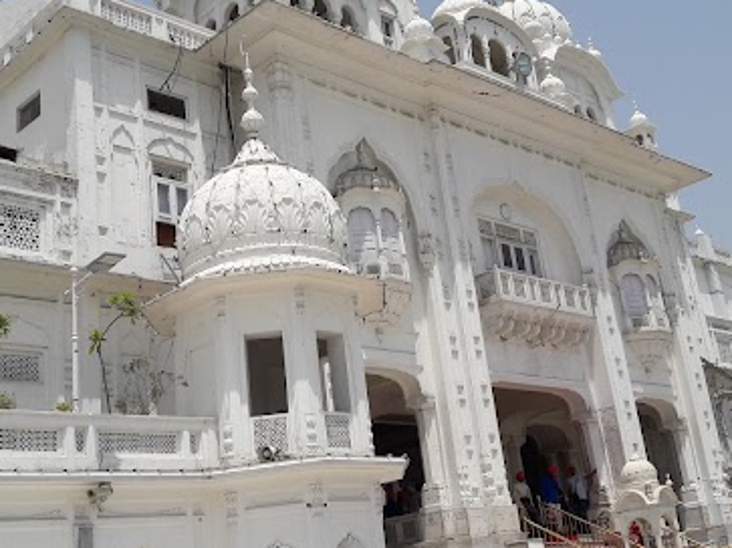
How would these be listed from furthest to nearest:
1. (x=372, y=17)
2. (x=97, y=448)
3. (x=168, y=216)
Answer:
(x=372, y=17) → (x=168, y=216) → (x=97, y=448)

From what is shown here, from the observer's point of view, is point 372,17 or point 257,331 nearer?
point 257,331

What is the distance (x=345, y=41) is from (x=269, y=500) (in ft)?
34.2

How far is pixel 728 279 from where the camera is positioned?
4031cm

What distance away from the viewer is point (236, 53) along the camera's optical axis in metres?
22.1

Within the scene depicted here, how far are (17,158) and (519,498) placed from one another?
1381 cm

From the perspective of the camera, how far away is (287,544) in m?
16.2

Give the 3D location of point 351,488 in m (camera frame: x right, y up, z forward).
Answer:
(-0.23, -3.43, 16.86)

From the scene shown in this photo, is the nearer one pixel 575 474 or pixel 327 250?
pixel 327 250

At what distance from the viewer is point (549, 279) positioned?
26.7 meters

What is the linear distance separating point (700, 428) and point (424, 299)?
436 inches

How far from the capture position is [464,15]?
90.8 feet

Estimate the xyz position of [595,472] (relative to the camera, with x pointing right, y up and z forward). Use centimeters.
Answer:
(565, -487, 2593)

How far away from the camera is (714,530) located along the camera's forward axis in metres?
27.8

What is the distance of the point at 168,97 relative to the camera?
21860 mm

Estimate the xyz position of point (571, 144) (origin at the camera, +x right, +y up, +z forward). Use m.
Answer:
(5.62, 3.56, 28.48)

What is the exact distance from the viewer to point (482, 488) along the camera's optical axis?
21.8 m

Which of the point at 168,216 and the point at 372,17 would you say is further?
the point at 372,17

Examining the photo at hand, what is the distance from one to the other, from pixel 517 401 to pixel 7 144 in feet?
49.6

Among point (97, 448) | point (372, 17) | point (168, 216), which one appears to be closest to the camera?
point (97, 448)

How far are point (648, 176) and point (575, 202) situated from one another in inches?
167

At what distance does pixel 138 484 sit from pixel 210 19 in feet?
44.2

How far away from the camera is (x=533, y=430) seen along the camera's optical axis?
3071 centimetres
